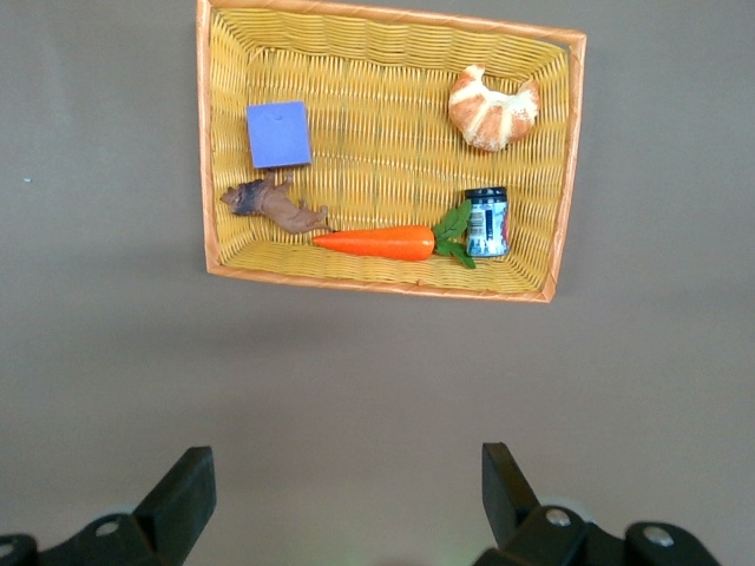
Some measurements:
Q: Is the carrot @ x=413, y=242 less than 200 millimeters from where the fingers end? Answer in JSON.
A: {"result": false}
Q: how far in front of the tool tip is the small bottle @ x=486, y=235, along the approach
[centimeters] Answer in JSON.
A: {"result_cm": 36.4}
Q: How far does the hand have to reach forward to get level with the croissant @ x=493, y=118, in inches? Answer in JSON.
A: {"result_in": 13.8}
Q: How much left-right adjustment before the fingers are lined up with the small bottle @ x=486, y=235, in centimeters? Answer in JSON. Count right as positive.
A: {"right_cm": 13.5}
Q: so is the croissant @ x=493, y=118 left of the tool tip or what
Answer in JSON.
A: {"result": false}
